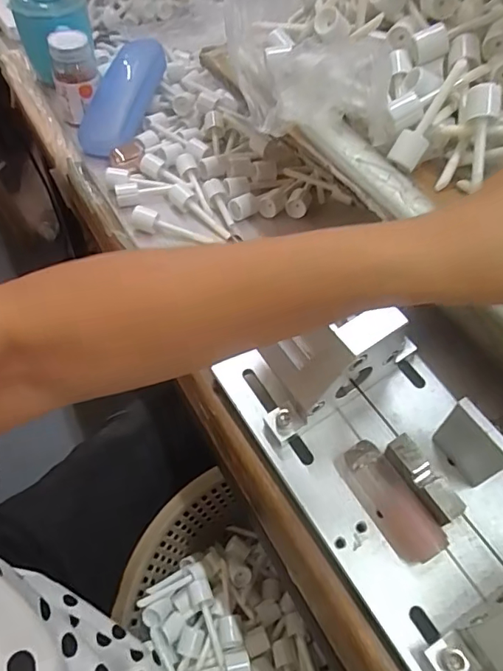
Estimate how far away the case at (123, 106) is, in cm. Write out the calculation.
Edges: (151, 38), (95, 157)
True size ≈ 14.0 cm
Size in pixels = √((151 − 95)² + (157 − 38)²) = 132 px
Focal length ≈ 490 px
Distance = focal length × true size ÷ size in pixels = 490 × 14.0 ÷ 132 = 52.0 cm
